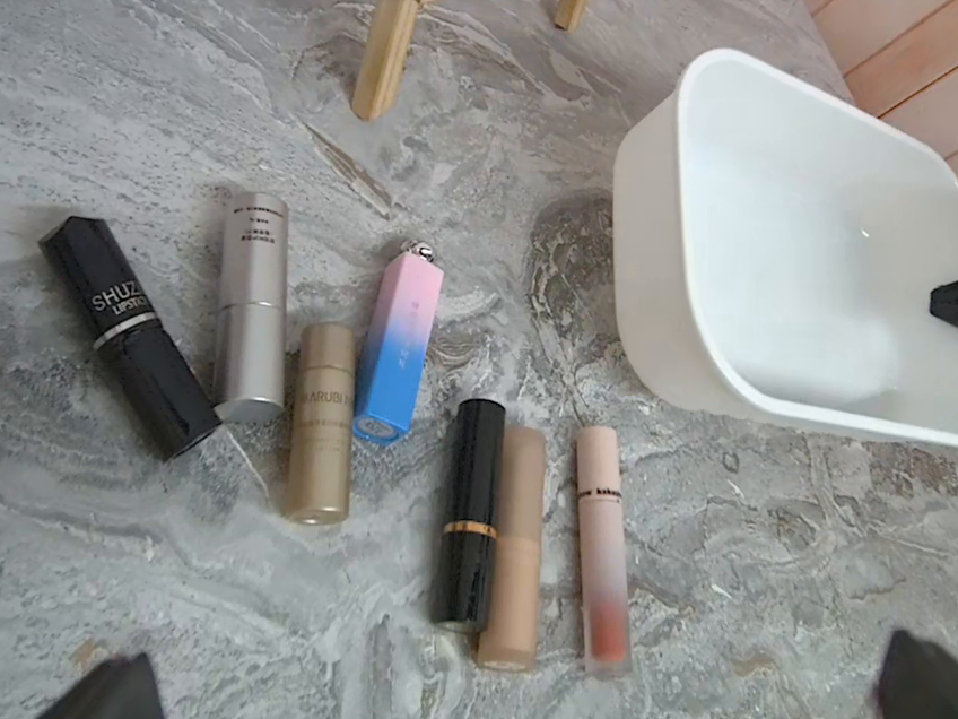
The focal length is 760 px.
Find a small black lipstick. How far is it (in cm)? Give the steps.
Pixel: (133, 343)
Opposite edges: (63, 224), (192, 444)
Apparent span = √((192 - 63)² + (444 - 224)²) = 255 px
Real span ≈ 7.5 cm
Distance from the camera = focal length × real span / apparent span = 760 × 7.5 / 255 = 22.4 cm
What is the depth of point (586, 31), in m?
0.489
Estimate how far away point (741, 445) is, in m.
0.411
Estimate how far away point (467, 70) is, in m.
0.404
